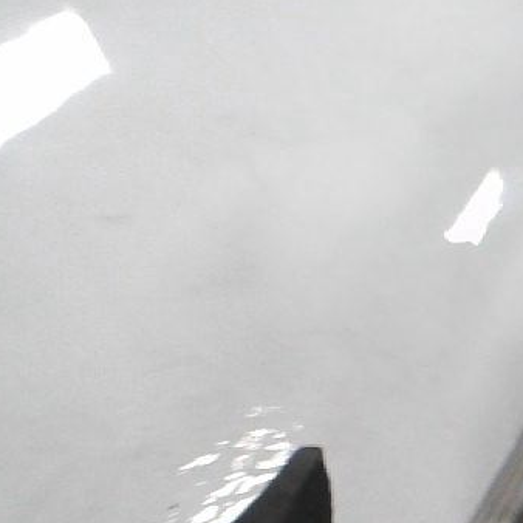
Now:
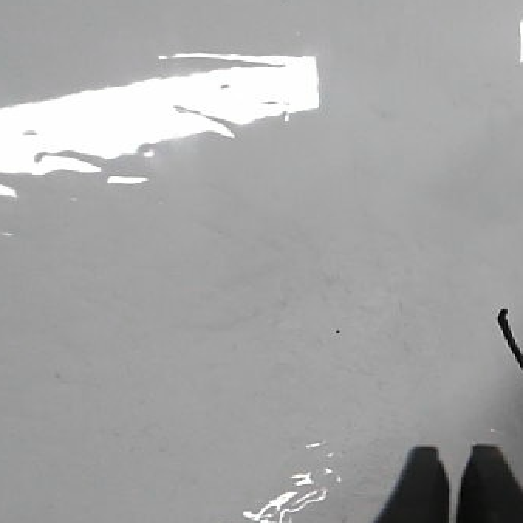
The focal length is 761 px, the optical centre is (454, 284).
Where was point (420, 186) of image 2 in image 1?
[201, 288]
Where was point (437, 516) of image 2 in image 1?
on the gripper
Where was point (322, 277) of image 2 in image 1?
[119, 460]
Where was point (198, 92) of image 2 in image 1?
out of view
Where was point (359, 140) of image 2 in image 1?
[104, 269]
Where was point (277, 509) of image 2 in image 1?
out of view
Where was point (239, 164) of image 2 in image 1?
out of view
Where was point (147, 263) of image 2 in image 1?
out of view
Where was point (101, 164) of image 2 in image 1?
out of view
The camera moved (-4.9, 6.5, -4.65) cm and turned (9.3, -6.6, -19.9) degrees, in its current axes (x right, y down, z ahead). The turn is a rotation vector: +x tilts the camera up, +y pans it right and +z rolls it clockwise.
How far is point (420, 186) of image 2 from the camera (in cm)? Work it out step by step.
Same point in image 1: (201, 288)
Lens distortion: small
Without the rotation = (201, 288) rotated by (-9.3, 6.6, 19.9) degrees = (285, 338)
Disparity in y = 338 - 186 = 152 px
Pixels from centre = 338 - 284 = 54 px
Depth = (focal length · move down - pixels from centre · move ahead) / disparity = (761 · 6.5 - 54 · (-4.65)) / 152 = (4946.5 - (-251.1)) / 152 = 5197.6 / 152 = 34.2 cm
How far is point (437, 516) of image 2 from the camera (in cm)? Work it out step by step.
Same point in image 1: it moves with the camera, so can't triangulate
Depth ≈ 9.0 cm
